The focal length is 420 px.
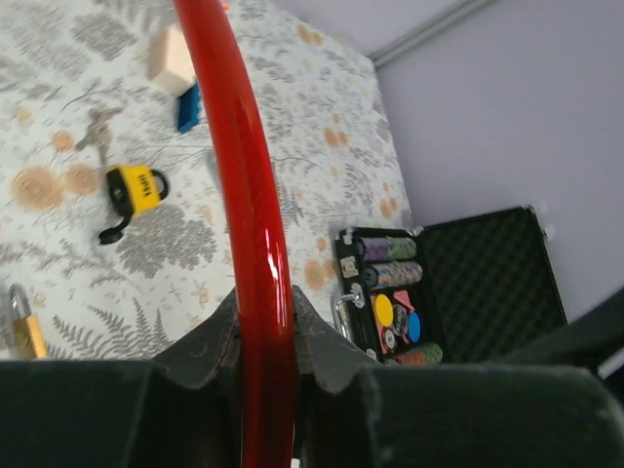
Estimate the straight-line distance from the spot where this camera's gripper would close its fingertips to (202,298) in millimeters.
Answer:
314

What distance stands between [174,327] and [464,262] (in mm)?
564

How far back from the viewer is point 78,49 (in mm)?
403

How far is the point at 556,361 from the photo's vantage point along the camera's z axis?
0.223 meters

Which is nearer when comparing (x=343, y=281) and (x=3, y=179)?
(x=3, y=179)

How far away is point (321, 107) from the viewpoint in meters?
0.741

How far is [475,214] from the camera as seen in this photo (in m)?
0.793

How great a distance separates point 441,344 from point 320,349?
2.421ft

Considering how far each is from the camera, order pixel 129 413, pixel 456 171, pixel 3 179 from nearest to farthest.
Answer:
pixel 129 413
pixel 3 179
pixel 456 171

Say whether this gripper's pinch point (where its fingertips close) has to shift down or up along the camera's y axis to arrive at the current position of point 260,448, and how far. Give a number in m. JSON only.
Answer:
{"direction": "down", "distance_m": 0.031}

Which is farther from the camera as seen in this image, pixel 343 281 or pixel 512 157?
pixel 512 157

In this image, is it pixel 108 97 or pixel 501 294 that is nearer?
pixel 108 97

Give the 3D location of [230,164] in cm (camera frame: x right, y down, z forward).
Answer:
(-2.0, -1.7, 9.9)

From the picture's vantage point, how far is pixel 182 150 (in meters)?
0.474

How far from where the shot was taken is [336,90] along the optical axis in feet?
2.642

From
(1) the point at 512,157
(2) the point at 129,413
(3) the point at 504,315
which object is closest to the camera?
(2) the point at 129,413

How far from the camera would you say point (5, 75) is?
13.41 inches

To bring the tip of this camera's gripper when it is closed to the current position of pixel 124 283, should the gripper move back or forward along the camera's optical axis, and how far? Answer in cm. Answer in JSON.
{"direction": "forward", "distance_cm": 22.9}

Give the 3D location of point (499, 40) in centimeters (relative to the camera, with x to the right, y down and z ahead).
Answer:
(35.8, -37.2, 83.9)

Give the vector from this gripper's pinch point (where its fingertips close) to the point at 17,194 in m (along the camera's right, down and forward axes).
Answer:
(-0.228, -0.053, 0.176)

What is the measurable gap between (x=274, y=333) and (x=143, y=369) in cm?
6.2

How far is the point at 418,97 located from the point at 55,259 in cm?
81.7

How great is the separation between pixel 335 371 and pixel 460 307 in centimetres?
76.3

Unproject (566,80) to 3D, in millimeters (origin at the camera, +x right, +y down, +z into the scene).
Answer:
(444, -269, 774)

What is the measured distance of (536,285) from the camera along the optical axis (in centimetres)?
76.0

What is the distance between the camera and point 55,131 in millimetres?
362

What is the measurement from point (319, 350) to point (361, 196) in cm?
69.3
